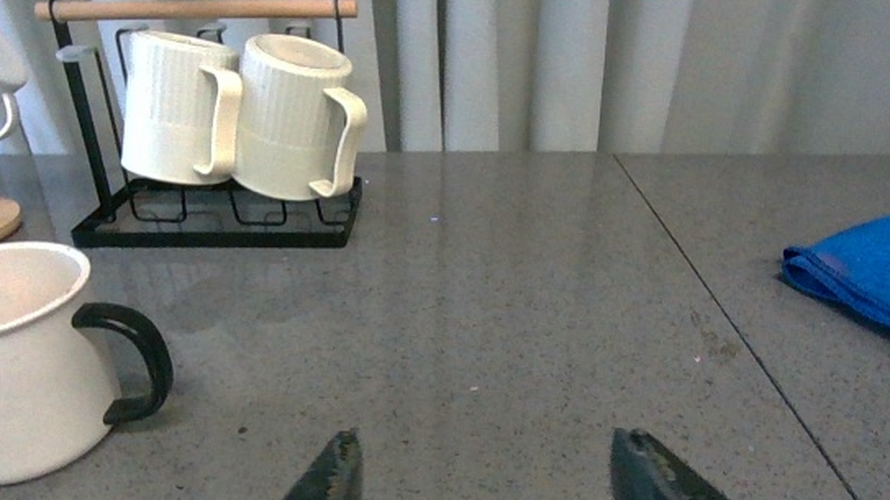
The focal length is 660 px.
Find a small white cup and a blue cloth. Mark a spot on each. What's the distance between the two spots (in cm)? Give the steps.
Small white cup: at (186, 86), depth: about 45.7 cm
Blue cloth: at (874, 266), depth: about 43.8 cm
Difference across the image: about 48.9 cm
Depth difference = 45.7 - 43.8 = 1.9 cm
Straight-line distance = sqrt(difference across the image^2 + depth difference^2) = sqrt(48.9^2 + 1.9^2) = 48.9 cm
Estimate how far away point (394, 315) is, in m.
0.437
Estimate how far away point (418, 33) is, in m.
0.691
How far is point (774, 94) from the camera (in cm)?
74.8
